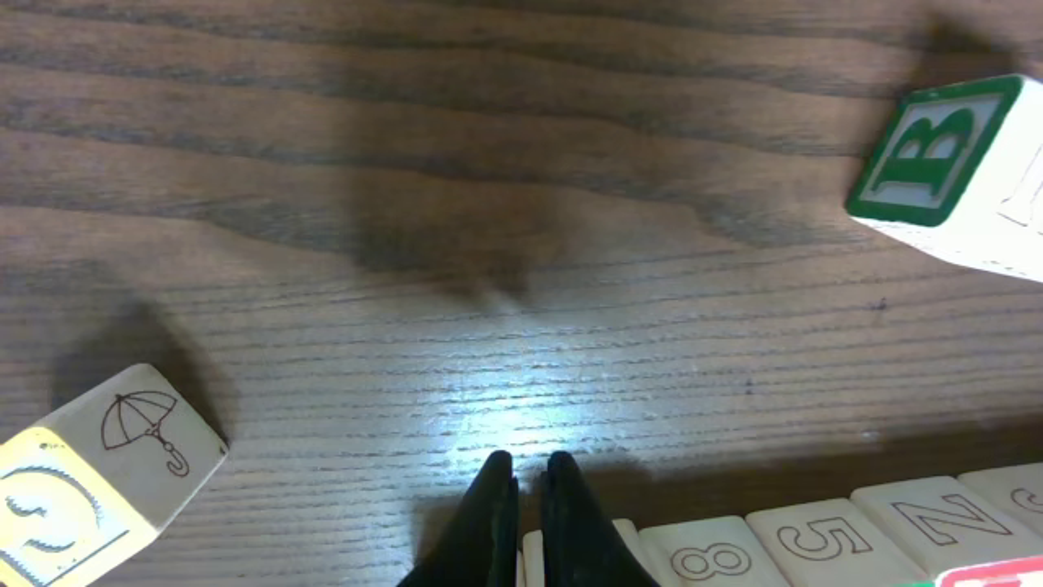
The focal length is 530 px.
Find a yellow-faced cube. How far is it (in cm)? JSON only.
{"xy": [106, 467], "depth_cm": 9.8}
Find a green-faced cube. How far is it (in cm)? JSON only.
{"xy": [950, 185], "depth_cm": 9.8}
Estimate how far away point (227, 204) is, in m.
0.115
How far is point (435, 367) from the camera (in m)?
0.128
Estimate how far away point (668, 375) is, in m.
0.132
